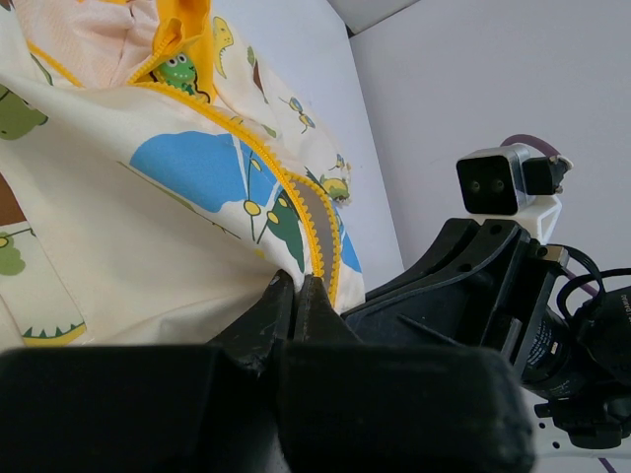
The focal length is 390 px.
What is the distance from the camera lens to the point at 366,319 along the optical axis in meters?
0.18

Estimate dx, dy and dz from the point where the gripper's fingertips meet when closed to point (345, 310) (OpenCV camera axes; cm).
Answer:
(2.0, 1.5, 2.7)

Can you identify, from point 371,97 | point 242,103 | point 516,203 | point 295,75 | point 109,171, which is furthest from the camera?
point 371,97

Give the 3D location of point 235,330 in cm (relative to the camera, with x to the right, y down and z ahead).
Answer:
(-1.8, 2.1, 8.9)

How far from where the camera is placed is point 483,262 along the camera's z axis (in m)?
0.20

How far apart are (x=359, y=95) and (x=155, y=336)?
2.498ft

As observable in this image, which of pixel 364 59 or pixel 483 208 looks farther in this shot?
pixel 364 59

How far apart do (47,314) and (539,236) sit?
26.0 centimetres

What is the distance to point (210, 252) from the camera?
158 millimetres

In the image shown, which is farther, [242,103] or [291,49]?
[291,49]

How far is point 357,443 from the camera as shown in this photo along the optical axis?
2.9 centimetres

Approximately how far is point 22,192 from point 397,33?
0.87 m

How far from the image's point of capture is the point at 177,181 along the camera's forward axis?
132mm

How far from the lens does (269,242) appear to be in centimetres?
14.0

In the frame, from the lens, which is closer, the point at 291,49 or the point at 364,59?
the point at 291,49

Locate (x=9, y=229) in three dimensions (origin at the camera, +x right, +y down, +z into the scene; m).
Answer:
(-0.134, -0.005, 0.167)

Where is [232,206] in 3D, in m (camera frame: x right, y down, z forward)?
(-0.029, -0.012, 0.137)

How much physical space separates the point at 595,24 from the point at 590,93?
4.67 inches

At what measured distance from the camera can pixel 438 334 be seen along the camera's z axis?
0.19 metres

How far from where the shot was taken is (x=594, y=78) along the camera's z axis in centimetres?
66.4

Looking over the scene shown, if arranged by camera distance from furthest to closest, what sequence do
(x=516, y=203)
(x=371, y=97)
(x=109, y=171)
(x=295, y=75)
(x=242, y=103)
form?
(x=371, y=97), (x=295, y=75), (x=242, y=103), (x=516, y=203), (x=109, y=171)

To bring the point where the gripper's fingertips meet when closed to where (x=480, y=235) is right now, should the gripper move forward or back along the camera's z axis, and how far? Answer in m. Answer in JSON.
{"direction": "forward", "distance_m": 0.070}

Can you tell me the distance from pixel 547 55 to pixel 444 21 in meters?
0.22

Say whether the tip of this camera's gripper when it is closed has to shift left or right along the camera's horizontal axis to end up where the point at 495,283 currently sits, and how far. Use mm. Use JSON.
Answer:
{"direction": "right", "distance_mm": 100}

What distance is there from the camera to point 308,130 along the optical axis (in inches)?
18.45

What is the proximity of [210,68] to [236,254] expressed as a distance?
0.25 metres

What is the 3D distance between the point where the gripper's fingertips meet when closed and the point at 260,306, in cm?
4.4
